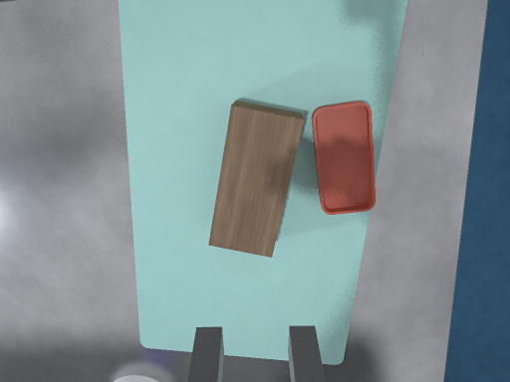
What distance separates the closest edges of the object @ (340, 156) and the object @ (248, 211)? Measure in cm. 0.9
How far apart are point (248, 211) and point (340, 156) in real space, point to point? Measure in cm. 10.0
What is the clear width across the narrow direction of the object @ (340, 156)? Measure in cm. 4.6
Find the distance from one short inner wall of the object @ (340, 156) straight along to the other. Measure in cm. 9.7
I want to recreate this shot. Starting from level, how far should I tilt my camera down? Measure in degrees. 70
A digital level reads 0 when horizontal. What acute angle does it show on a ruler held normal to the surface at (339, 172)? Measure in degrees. 90
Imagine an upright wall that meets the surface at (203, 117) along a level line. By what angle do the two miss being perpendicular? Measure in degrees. 0
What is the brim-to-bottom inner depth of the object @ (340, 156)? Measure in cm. 1.0
